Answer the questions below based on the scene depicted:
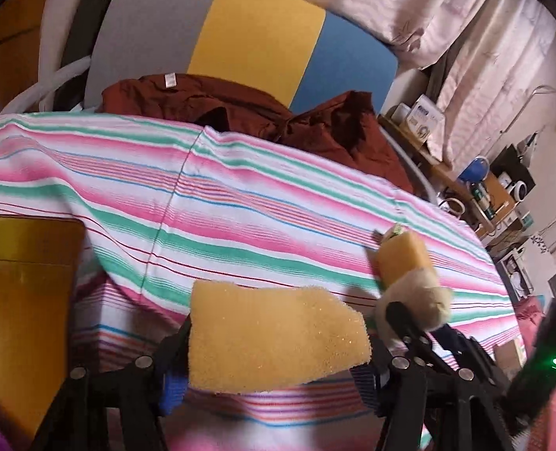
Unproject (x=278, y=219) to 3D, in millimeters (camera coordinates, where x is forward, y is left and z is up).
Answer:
(237, 0, 6)

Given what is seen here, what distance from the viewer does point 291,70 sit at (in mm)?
699

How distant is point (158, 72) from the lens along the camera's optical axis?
1.965 feet

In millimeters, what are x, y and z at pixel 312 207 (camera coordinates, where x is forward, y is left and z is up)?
(278, -40, 22)

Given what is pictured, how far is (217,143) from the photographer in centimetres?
29.4

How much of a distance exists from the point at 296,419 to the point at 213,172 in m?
0.235

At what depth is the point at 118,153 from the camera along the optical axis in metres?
0.212

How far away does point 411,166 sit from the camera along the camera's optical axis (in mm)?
732

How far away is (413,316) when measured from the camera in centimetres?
15.3

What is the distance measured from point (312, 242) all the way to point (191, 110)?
53.2cm

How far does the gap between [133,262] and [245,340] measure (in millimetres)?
116

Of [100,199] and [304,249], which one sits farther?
[304,249]

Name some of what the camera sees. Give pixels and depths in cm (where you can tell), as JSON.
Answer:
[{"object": "gold box", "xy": [13, 290]}, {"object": "yellow sponge", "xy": [273, 339], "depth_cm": 7.6}, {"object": "striped cloth", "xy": [233, 211], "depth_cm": 21.8}]

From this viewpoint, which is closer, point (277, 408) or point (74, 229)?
point (74, 229)

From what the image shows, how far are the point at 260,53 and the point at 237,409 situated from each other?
0.863 metres

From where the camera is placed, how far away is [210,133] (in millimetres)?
308

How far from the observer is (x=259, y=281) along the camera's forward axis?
182mm

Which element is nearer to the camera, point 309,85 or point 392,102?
point 309,85
